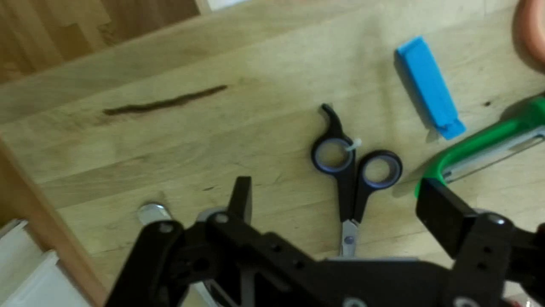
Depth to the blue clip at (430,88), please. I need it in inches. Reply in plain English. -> In camera coordinates, the blue clip at (430,88) has a depth of 7.1 in.
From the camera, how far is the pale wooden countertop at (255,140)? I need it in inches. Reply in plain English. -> The depth of the pale wooden countertop at (255,140) is 8.2 in.
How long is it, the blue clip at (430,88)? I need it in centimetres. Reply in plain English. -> End to end, the blue clip at (430,88) spans about 6.5 cm.
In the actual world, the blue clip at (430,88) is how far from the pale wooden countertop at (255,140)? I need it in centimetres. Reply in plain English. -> In the real scene, the blue clip at (430,88) and the pale wooden countertop at (255,140) are separated by 11.0 cm, point to point.
